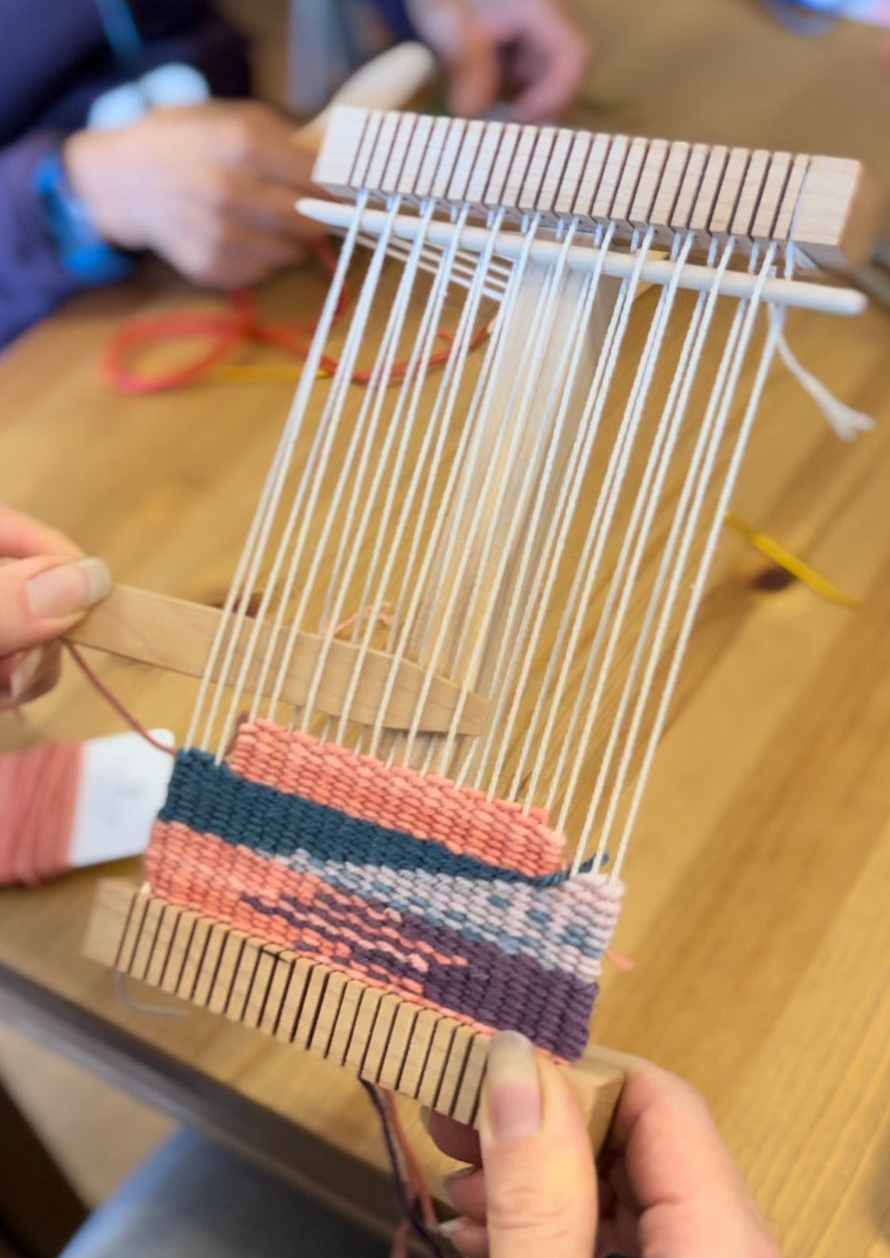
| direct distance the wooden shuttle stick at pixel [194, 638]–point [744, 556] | 29 cm. |
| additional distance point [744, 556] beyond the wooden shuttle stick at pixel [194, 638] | 20 cm. |
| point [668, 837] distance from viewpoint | 64 cm. |
